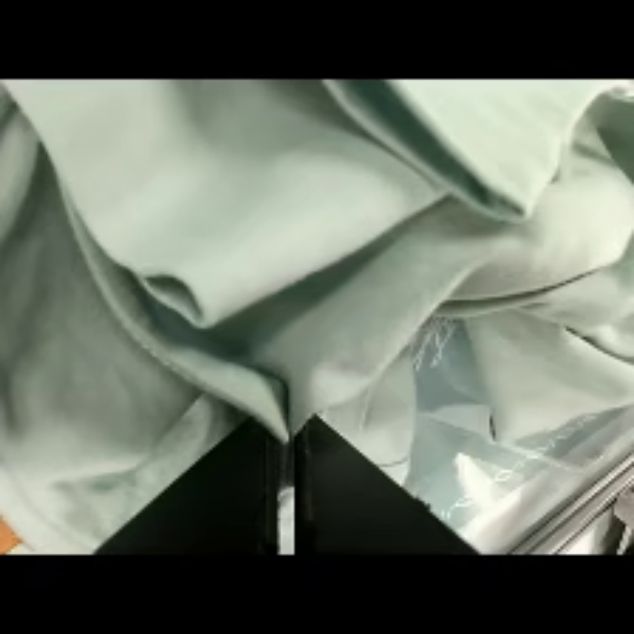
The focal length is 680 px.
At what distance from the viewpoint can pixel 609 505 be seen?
0.51 meters

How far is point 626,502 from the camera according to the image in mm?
518
